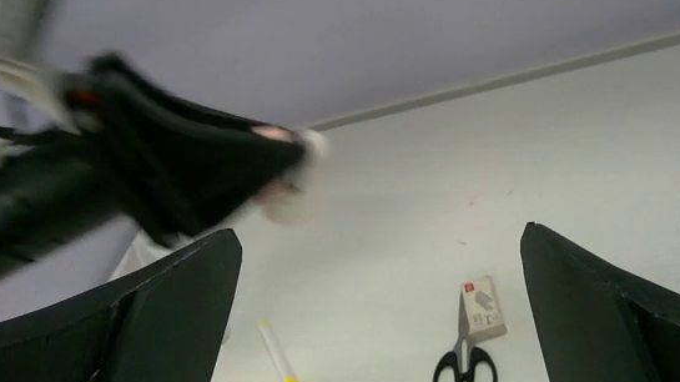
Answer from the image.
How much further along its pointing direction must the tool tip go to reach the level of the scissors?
7.1 cm
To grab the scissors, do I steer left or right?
Right
